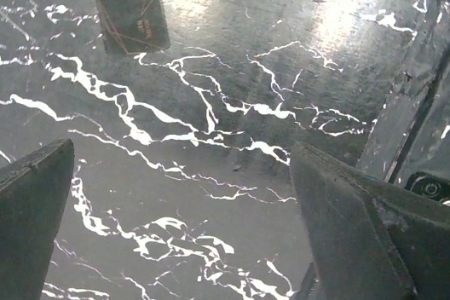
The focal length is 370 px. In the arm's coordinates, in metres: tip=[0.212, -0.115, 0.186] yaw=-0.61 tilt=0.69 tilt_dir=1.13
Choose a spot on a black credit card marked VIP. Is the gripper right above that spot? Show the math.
Black credit card marked VIP: at (132, 20)
Spot straight below the gripper: (210, 84)
Error right in the picture ≈ -0.066 m
Error up in the picture ≈ 0.054 m
Picture right, in the arm's axes = (cos(yaw), sin(yaw)) = (cos(-0.61), sin(-0.61)) = (0.820, -0.573)
Picture up, in the arm's axes = (-sin(yaw), cos(yaw)) = (0.573, 0.820)
Move = error right * picture right + error up * picture up = -0.066 * (0.820, -0.573) + 0.054 * (0.573, 0.820) = (-0.023, 0.082) m
New position = tip + move = (0.212, -0.115) + (-0.023, 0.082) = (0.189, -0.033) m
Length of the move = sqrt((-0.023)^2 + 0.082^2) = 0.085 m
Lined up (within 0.02 m)? 0.085 >= 0.02, so no
